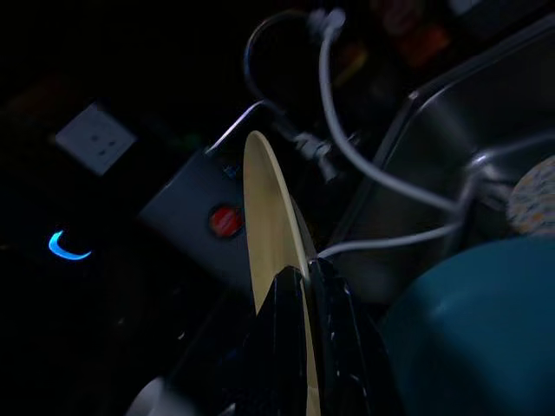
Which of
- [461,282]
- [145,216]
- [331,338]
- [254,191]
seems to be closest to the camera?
[331,338]

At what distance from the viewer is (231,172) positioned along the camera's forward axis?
1.755ft

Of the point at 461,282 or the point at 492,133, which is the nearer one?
the point at 461,282

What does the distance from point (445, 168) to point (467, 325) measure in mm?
492

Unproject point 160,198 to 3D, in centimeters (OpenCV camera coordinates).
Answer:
(-15.2, -1.3, 45.4)

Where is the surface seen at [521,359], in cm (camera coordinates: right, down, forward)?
(16.3, 10.2, 23.6)

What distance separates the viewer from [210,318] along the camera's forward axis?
553mm

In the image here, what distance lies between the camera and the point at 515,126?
0.622 meters

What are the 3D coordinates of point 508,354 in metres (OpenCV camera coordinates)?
(0.159, 0.102, 0.243)

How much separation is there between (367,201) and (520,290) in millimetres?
348

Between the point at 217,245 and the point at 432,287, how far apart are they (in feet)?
0.912

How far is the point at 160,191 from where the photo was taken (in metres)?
0.453

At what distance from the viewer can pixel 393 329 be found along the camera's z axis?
313mm

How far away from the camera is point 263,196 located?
0.220 metres

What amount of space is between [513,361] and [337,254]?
0.311m

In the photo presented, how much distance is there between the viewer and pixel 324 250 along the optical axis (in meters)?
0.551

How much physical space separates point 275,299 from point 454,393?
0.769 feet

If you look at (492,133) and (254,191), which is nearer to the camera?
(254,191)

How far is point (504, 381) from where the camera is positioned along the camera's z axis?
9.20 inches

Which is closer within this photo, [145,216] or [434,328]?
[434,328]

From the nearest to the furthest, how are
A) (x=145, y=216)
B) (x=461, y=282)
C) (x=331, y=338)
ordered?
(x=331, y=338) < (x=461, y=282) < (x=145, y=216)

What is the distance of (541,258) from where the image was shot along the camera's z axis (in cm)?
25.6

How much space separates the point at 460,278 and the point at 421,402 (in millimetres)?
105
